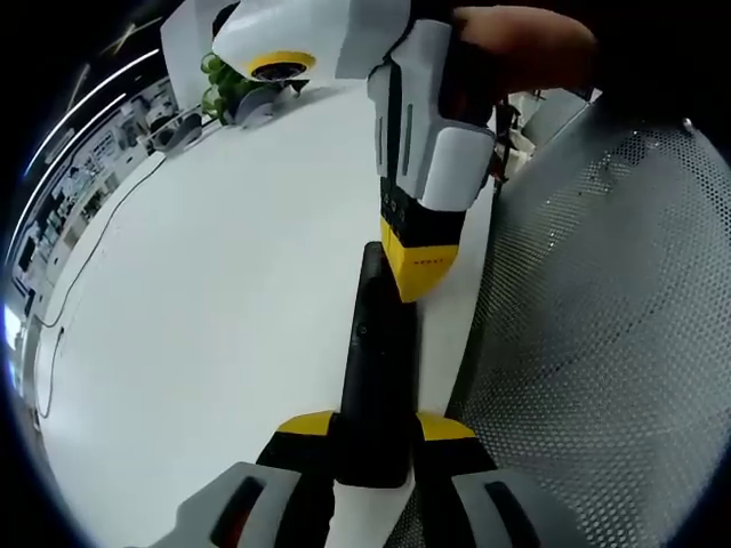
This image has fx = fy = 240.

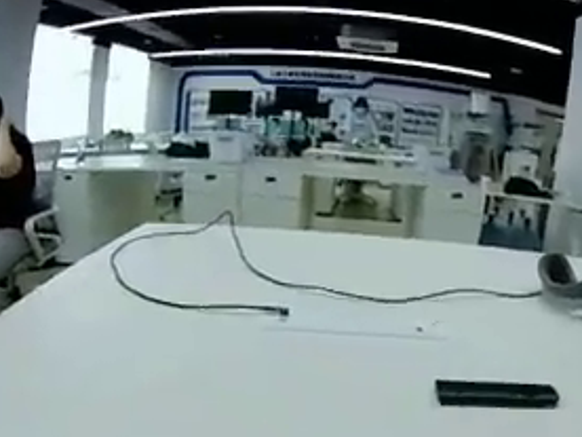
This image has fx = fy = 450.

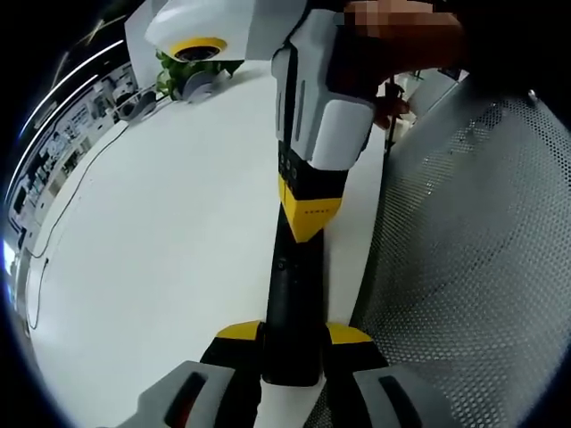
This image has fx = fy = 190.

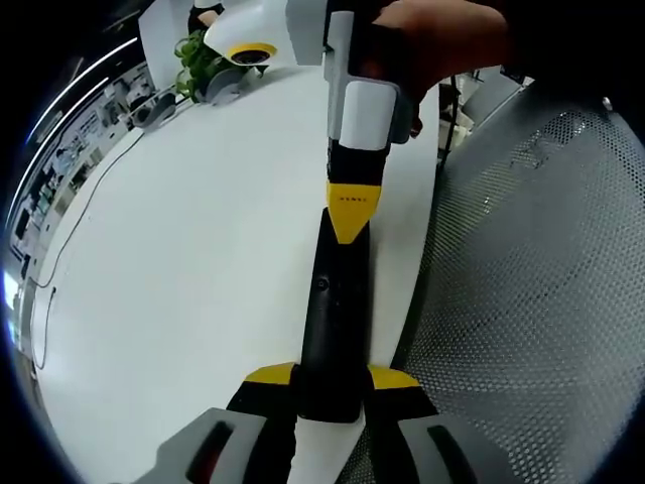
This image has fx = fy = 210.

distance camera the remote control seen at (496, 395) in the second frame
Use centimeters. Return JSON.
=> {"estimate_cm": 43.0}
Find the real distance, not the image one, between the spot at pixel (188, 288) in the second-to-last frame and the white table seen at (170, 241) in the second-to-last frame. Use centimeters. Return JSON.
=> {"estimate_cm": 5.6}
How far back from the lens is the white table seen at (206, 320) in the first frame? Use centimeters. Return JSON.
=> {"estimate_cm": 15.2}
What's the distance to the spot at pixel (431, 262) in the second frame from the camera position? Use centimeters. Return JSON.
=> {"estimate_cm": 96.4}
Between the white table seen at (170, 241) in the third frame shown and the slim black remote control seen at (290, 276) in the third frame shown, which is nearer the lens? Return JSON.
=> {"estimate": "slim black remote control"}
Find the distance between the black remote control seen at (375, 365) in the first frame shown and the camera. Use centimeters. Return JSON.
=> {"estimate_cm": 12.4}
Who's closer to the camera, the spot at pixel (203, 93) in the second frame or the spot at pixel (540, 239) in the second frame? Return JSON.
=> {"estimate": "spot at pixel (540, 239) in the second frame"}
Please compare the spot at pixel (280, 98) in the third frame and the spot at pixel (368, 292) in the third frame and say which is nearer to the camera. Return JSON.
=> {"estimate": "spot at pixel (280, 98) in the third frame"}
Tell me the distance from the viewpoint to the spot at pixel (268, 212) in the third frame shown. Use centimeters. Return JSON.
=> {"estimate_cm": 17.2}
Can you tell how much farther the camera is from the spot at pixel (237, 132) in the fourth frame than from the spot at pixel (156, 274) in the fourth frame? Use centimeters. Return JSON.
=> {"estimate_cm": 11.0}
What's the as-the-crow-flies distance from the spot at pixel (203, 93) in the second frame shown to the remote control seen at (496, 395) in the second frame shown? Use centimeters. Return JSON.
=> {"estimate_cm": 526.7}
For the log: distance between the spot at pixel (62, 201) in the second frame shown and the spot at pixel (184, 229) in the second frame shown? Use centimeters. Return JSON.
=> {"estimate_cm": 211.0}
